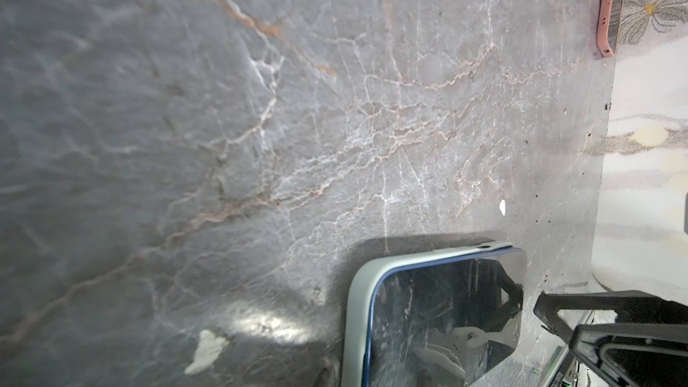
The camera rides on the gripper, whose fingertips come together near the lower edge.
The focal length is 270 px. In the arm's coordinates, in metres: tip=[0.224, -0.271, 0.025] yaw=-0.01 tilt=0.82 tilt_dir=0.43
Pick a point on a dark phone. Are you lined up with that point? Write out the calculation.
Dark phone: pixel (446, 308)
Spot straight below the gripper: (366, 376)
Error right in the image ≈ 0.049 m
Error up in the image ≈ 0.010 m
Image right, in the arm's axes = (cos(yaw), sin(yaw)) = (cos(-0.01), sin(-0.01)) = (1.000, -0.010)
Image up, in the arm's axes = (-sin(yaw), cos(yaw)) = (0.010, 1.000)
Move = error right × image right + error up × image up = 0.049 × (1.000, -0.010) + 0.010 × (0.010, 1.000) = (0.049, 0.010) m
Target = tip + move = (0.224, -0.271) + (0.049, 0.010) = (0.273, -0.261) m
Length of the move = √(0.049² + 0.010²) = 0.050 m
Lined up (within 0.02 m)? 0.050 ≥ 0.02, so no
